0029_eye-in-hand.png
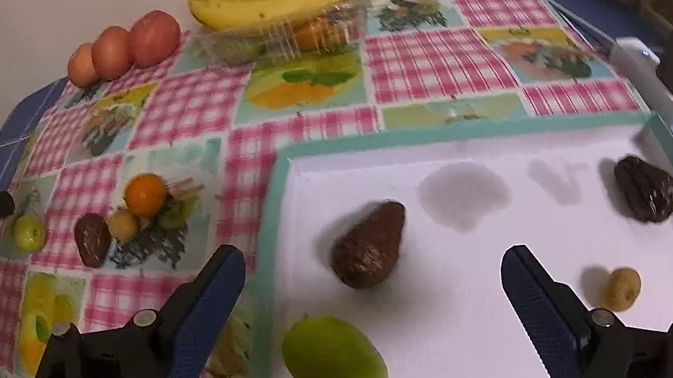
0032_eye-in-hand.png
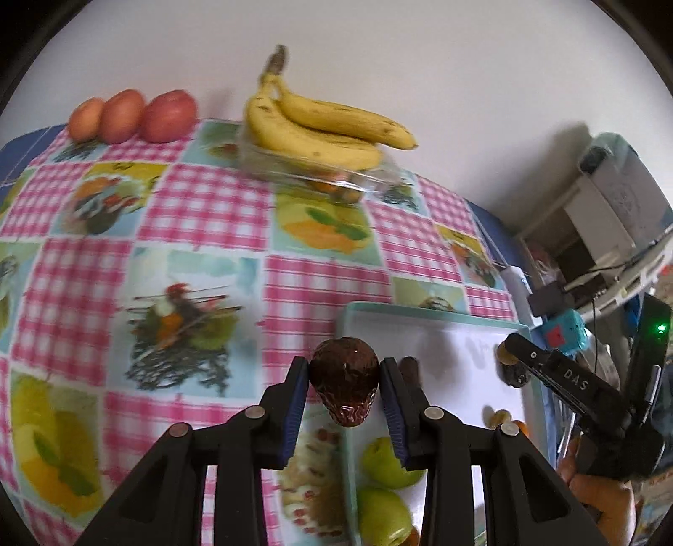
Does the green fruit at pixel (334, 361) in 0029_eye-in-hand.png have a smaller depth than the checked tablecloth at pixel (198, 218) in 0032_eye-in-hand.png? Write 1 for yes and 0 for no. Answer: 1
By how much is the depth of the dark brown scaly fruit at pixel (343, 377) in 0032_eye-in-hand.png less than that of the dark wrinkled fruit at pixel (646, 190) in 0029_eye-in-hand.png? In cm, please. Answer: 5 centimeters
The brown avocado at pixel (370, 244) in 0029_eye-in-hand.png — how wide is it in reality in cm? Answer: 3 centimeters
